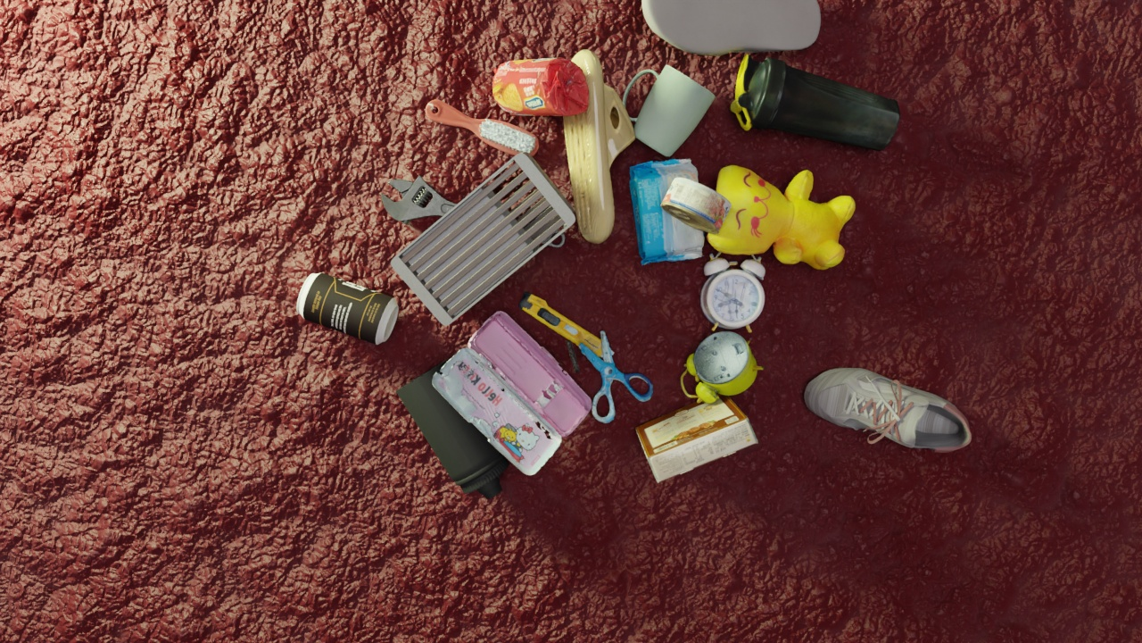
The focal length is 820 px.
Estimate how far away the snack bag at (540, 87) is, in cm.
110.0
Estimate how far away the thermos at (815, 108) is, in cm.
113.1
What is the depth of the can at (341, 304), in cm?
117.1
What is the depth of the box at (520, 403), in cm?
116.1
